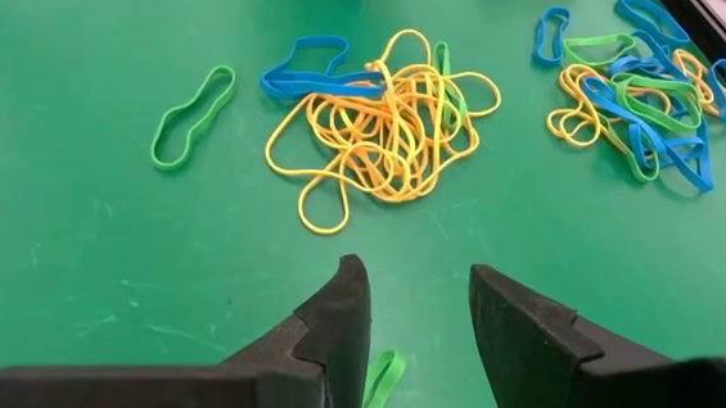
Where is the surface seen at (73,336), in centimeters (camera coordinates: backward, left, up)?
(-18.0, 12.2, -5.6)

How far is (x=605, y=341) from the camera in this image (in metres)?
0.063

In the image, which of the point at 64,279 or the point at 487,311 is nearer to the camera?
the point at 487,311

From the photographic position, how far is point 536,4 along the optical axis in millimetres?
364

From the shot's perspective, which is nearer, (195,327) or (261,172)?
(195,327)

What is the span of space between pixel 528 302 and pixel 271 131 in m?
0.201

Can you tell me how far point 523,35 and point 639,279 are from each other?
21.2 cm

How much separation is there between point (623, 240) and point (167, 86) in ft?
0.961

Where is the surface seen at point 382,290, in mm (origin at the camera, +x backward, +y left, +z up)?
(-210, -10, -44)

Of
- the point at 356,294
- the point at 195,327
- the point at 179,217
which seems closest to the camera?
the point at 356,294

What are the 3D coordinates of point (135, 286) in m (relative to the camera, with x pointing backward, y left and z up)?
(-0.194, 0.104, -0.038)

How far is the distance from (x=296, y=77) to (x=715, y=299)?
0.287 meters

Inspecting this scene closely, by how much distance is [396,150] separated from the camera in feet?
0.803

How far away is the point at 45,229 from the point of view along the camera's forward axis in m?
0.202

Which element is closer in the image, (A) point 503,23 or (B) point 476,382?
(B) point 476,382

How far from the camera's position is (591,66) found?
1.048 feet

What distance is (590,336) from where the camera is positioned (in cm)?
6.5

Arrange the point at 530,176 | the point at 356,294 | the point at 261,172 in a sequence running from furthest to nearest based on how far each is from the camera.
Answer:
1. the point at 530,176
2. the point at 261,172
3. the point at 356,294

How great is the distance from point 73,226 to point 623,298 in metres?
0.289

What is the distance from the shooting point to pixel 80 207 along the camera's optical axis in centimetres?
21.0

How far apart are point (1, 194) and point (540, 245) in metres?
0.279

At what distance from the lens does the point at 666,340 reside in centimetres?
21.7

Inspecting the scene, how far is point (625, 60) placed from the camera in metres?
0.315
